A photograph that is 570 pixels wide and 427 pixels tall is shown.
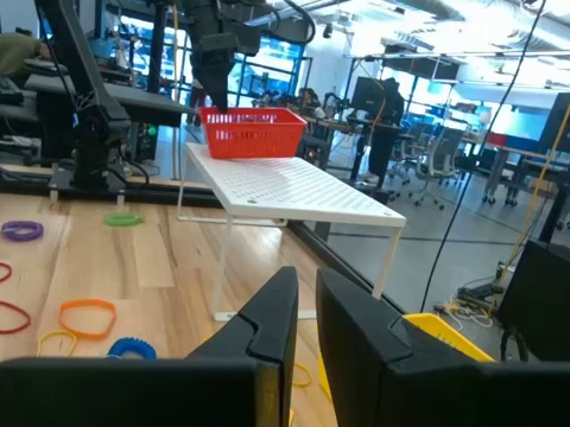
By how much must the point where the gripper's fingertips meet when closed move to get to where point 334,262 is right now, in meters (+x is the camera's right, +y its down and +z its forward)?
(0.071, 0.060, 0.509)

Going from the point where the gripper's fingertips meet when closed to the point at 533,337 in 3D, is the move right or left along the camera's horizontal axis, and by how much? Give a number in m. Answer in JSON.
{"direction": "right", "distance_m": 1.398}

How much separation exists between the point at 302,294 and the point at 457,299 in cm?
253.6

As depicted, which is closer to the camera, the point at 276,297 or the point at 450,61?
the point at 276,297

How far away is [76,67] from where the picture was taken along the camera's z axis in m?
0.631

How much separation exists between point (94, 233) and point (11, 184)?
0.204 metres

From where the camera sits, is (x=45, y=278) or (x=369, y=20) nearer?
(x=45, y=278)

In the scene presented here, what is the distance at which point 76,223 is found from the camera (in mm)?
575

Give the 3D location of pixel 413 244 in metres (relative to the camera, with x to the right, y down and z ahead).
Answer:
(1.210, 0.297, 3.642)

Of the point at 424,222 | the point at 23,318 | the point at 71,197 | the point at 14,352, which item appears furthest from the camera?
the point at 424,222

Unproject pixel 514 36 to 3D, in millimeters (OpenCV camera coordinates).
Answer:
(2419, -1869, 4085)

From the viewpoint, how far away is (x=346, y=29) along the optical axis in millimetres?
4212

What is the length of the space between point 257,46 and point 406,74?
418.9cm

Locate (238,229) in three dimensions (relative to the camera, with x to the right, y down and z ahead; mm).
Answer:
(-86, 29, 700)

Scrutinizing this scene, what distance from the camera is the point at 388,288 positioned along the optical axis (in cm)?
264.1

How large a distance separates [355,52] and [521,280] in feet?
9.976

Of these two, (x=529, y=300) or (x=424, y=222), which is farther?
(x=424, y=222)

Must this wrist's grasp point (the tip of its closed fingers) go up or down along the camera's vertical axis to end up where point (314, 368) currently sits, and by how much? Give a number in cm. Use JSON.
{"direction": "down", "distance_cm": 13.4}

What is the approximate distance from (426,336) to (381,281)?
17.87 inches

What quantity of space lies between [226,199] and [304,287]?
20.8cm

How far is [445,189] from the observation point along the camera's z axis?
452.3 centimetres

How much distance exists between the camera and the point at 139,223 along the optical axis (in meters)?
0.632

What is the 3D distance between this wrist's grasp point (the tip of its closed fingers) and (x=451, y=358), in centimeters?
5.4

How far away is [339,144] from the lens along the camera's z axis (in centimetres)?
392.0

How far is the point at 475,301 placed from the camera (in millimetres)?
2687

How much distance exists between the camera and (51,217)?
1.899 ft

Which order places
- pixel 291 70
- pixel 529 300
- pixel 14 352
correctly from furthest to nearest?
pixel 291 70
pixel 529 300
pixel 14 352
